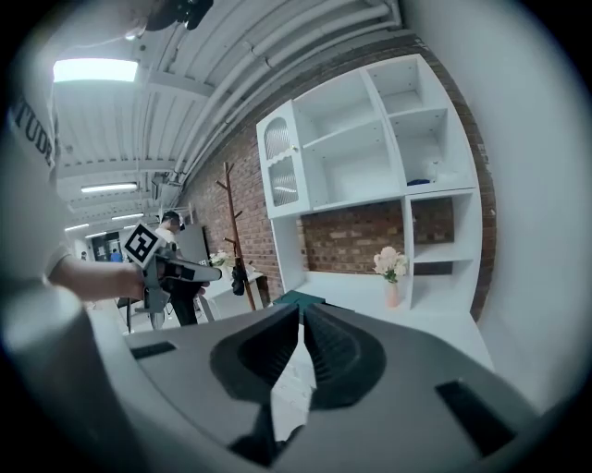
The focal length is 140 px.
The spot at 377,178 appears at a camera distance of 670 mm.
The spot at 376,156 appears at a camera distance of 648 mm.
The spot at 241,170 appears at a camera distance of 1415 mm.
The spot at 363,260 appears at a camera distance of 867 mm.
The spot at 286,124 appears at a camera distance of 643 mm.
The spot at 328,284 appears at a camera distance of 938 mm.
